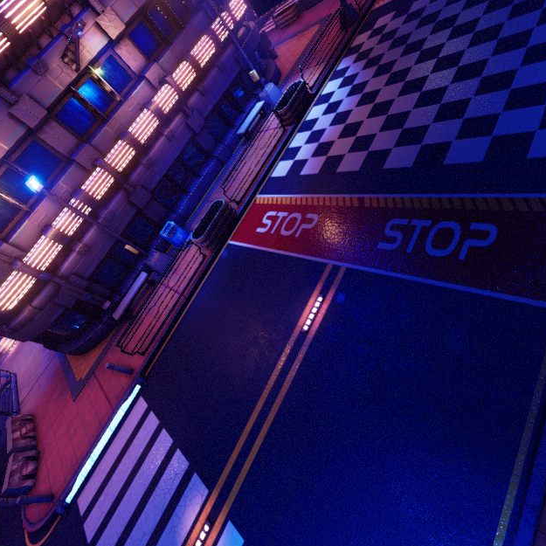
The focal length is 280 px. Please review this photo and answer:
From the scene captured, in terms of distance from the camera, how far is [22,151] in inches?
431

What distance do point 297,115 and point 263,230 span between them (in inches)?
275

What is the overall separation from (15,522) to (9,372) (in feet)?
35.5

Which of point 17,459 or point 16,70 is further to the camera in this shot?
point 17,459

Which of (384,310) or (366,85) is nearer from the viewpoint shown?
(384,310)

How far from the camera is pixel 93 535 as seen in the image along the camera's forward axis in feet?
27.9

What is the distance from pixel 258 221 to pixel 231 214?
146 cm

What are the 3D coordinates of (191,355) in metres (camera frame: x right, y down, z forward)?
(-2.91, 2.95, 10.06)

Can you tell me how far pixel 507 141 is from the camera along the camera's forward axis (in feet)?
23.8

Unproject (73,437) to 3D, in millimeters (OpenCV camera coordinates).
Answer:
(-8027, 6621, 11326)

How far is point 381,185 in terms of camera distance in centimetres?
896

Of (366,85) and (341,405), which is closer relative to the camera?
(341,405)

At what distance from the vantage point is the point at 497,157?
283 inches

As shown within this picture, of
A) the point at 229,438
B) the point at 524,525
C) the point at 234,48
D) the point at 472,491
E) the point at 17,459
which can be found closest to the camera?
the point at 524,525

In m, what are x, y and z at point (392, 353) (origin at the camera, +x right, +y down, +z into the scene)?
(2.70, 1.81, 6.28)

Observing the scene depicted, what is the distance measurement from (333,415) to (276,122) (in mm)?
14586

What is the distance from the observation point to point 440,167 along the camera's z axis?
26.3ft

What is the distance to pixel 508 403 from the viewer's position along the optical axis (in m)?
4.81

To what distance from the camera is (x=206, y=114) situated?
15.1m

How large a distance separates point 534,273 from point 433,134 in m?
5.43

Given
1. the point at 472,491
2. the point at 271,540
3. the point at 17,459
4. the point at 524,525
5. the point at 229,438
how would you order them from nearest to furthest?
1. the point at 524,525
2. the point at 472,491
3. the point at 271,540
4. the point at 229,438
5. the point at 17,459

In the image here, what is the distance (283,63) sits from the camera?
19440 mm

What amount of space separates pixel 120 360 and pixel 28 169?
859 cm
